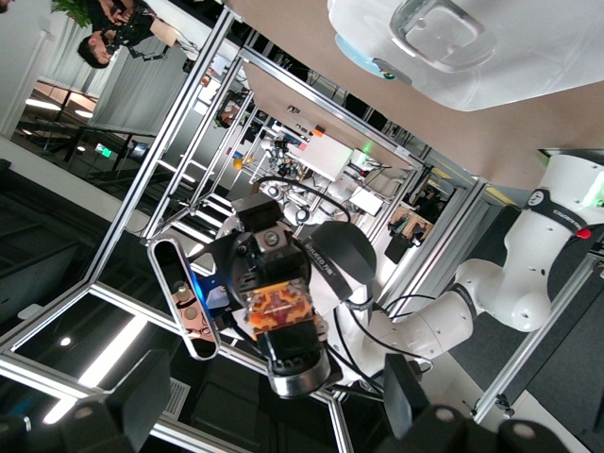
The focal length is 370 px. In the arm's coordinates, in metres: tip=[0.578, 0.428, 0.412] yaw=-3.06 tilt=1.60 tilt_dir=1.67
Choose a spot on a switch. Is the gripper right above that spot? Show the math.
Switch: pixel (277, 311)
Where the gripper would land: above the picture
Offset right in the picture ≈ -0.008 m
Offset up in the picture ≈ -0.031 m
Picture right, in the arm's axes = (cos(yaw), sin(yaw)) = (cos(-3.06), sin(-3.06)) = (-0.997, -0.082)
Picture up, in the arm's axes = (-sin(yaw), cos(yaw)) = (0.082, -0.997)
Move = offset right × picture right + offset up × picture up = -0.008 × (-0.997, -0.082) + (-0.031) × (0.082, -0.997) = (0.005, 0.032) m
Goal = tip + move = (0.578, 0.428) + (0.005, 0.032) = (0.583, 0.460) m
Distance to move = √(0.005² + 0.032²) = 0.032 m
Lined up (within 0.02 m)? 0.032 ≥ 0.02, so no
